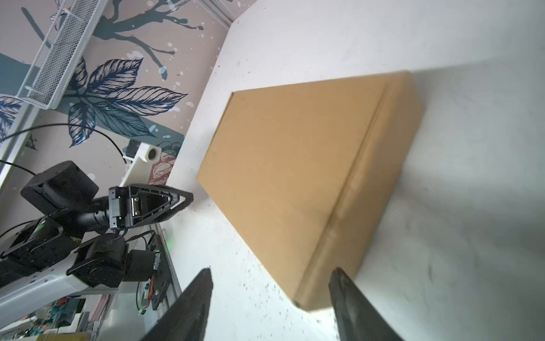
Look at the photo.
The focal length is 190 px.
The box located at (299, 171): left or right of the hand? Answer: Right.
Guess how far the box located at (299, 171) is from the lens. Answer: 0.155 meters.
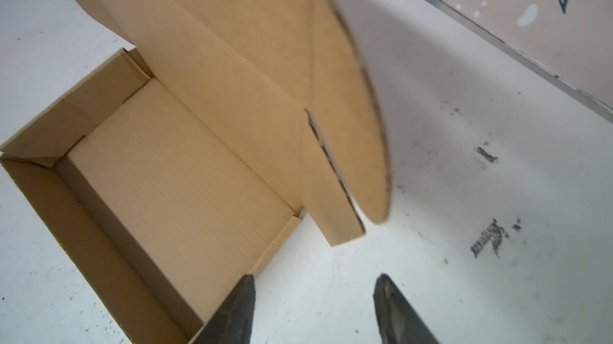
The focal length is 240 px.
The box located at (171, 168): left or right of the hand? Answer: Left.
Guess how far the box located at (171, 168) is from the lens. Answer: 0.293 meters.
